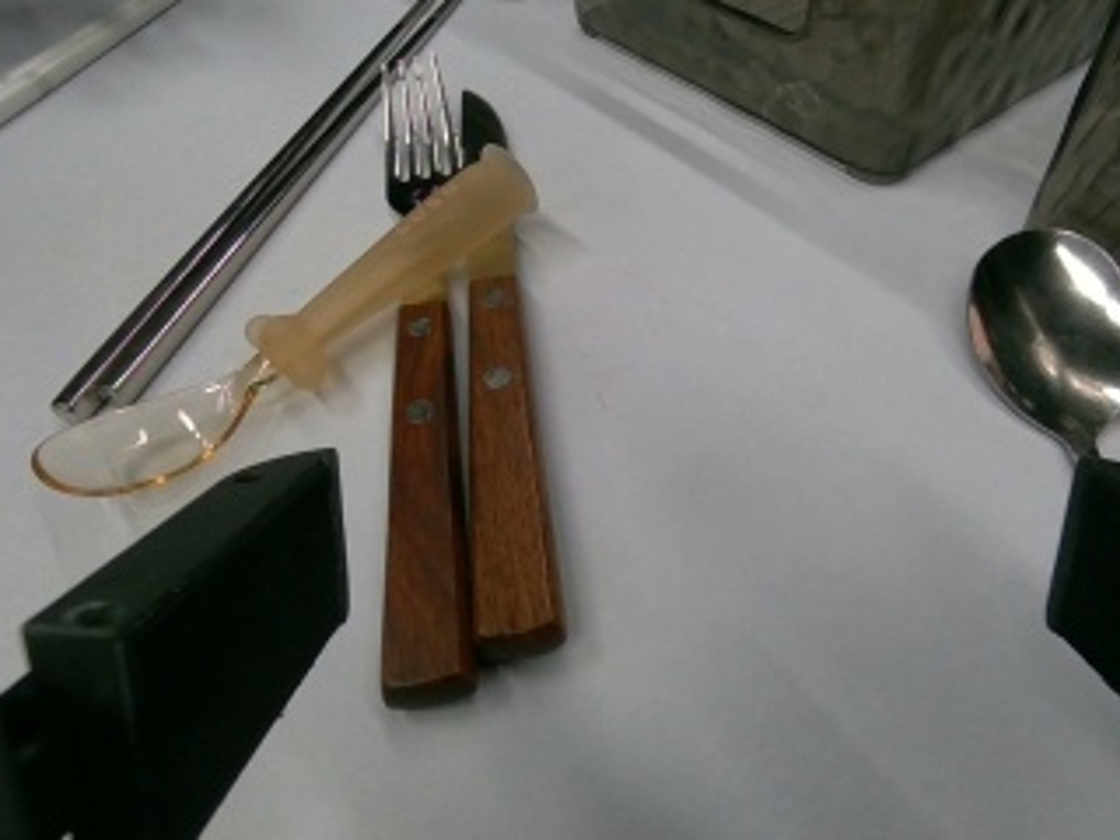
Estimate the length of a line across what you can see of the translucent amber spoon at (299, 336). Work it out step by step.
True span: about 12.5 cm
Edge pixels: (64, 490), (530, 186)
Apparent span = sqrt((530 - 64)^2 + (490 - 186)^2) = 556 px
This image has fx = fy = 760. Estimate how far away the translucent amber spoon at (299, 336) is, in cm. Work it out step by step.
Distance = focal length * true span / apparent span = 760 * 12.5 / 556 = 17.1 cm
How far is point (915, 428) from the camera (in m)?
0.165
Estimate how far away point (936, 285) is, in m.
0.192
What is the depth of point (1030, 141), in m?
0.229
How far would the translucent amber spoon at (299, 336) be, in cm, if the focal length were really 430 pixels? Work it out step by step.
Distance = focal length * true span / apparent span = 430 * 12.5 / 556 = 9.7 cm
